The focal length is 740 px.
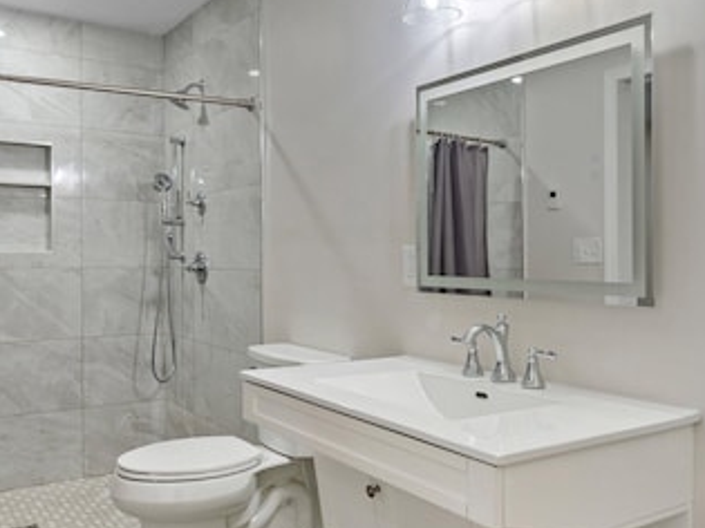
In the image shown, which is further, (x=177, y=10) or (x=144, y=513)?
(x=177, y=10)

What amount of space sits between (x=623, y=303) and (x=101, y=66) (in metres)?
3.37

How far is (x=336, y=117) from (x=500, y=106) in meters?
0.87

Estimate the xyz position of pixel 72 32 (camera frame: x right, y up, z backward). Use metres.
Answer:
(-1.48, 1.22, -4.06)

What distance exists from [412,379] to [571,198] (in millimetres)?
638

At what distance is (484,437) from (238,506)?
4.14ft

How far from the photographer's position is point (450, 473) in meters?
1.34

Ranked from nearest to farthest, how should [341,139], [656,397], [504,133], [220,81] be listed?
1. [656,397]
2. [504,133]
3. [341,139]
4. [220,81]

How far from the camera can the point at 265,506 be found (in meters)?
2.58

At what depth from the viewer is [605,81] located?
1698mm

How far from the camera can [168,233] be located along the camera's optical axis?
418cm

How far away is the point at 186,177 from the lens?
13.1ft

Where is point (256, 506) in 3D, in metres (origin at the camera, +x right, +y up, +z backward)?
(-0.34, -0.86, -2.57)

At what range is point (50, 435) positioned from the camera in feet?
12.8

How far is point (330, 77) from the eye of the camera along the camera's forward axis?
9.08ft

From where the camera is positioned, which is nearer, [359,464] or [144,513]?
[359,464]

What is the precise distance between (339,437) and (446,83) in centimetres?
106

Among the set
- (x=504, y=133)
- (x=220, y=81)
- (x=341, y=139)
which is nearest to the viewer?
(x=504, y=133)

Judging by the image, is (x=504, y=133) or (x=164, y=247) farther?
(x=164, y=247)

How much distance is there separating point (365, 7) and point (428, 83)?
498mm

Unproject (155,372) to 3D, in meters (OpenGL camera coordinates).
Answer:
(-1.12, -0.62, -4.19)

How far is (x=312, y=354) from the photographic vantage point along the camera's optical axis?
2.75 m

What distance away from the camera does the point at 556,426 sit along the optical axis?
1413 mm
